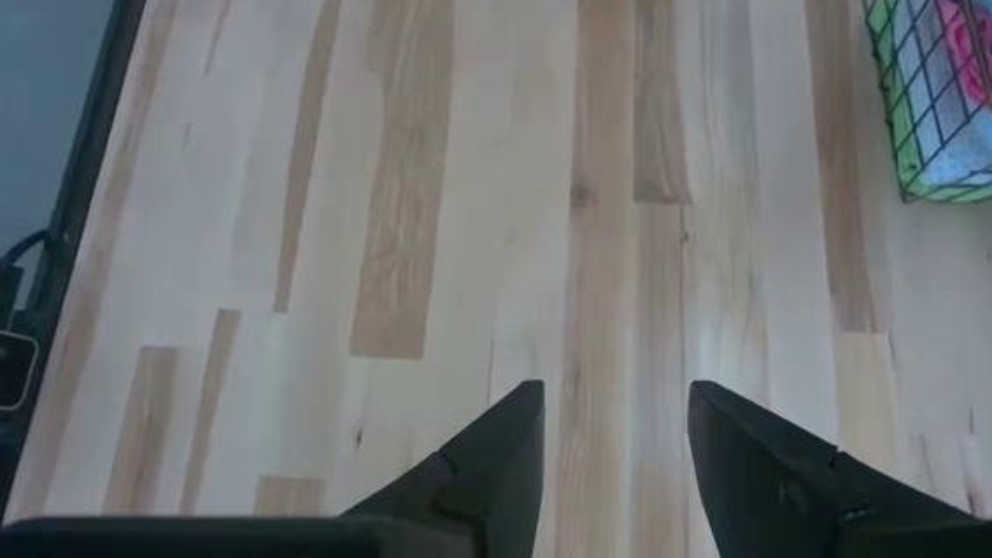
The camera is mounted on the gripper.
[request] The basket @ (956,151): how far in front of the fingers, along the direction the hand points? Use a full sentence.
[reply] Moving straight along its axis, the tool tip reaches the level of the basket @ (956,151) after 0.247 m.
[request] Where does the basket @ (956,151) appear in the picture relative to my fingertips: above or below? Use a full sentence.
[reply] The basket @ (956,151) appears above the fingertips in the picture.
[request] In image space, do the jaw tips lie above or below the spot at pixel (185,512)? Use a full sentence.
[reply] The jaw tips appear above the spot at pixel (185,512) in the picture.
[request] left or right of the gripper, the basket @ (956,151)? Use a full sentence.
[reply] Aligning the TCP with the basket @ (956,151) requires a shift to the right.
